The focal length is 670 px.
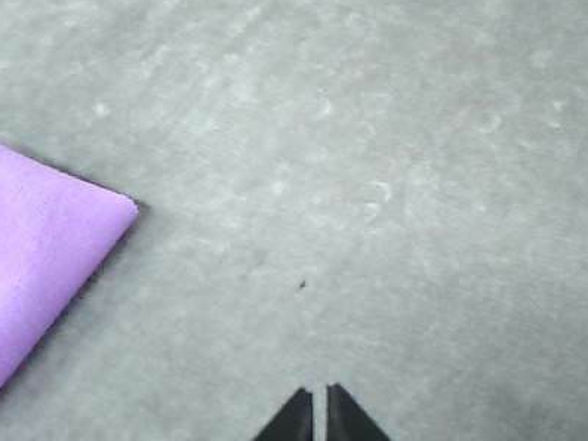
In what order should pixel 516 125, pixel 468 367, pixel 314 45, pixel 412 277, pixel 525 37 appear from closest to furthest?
pixel 468 367, pixel 412 277, pixel 516 125, pixel 525 37, pixel 314 45

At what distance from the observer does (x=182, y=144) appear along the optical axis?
1.166 ft

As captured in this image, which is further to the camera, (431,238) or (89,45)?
(89,45)

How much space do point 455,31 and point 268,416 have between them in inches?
8.72

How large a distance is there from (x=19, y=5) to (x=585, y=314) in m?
0.405

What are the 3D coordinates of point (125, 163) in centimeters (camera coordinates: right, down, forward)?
(-8.9, -3.0, 35.8)

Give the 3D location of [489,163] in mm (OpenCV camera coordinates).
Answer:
(89, -26, 303)

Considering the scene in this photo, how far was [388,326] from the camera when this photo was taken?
0.885ft

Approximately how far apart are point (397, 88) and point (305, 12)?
0.281 feet

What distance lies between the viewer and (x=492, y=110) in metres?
0.320

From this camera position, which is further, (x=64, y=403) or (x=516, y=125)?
(x=516, y=125)

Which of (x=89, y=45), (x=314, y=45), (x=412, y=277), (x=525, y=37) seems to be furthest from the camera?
(x=89, y=45)

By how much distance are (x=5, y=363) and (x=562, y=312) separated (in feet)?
0.768

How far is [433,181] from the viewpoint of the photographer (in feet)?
1.000

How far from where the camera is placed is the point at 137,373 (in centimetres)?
28.5

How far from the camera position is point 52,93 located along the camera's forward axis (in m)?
0.404

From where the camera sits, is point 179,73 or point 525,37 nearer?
point 525,37

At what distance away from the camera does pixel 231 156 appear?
1.126 ft

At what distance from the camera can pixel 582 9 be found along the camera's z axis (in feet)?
1.124

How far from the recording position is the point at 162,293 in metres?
0.305

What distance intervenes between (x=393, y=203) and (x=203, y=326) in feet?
0.331

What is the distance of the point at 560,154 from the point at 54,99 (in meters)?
0.281

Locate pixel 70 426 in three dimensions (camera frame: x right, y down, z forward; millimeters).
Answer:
(-93, 86, 279)
